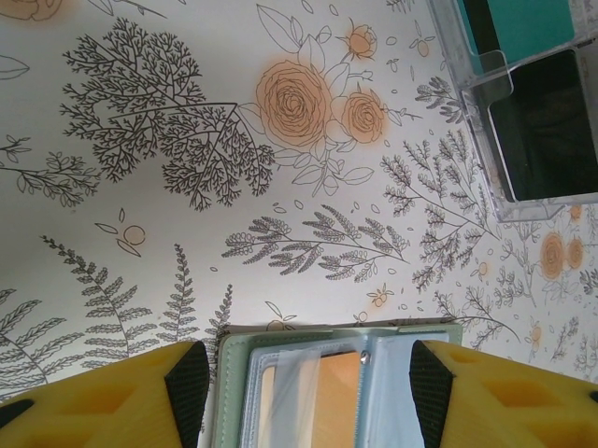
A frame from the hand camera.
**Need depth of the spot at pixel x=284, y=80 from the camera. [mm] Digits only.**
166

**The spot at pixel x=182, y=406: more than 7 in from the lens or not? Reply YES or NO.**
NO

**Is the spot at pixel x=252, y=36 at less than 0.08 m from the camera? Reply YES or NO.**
NO

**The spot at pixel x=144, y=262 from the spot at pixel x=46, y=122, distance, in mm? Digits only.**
57

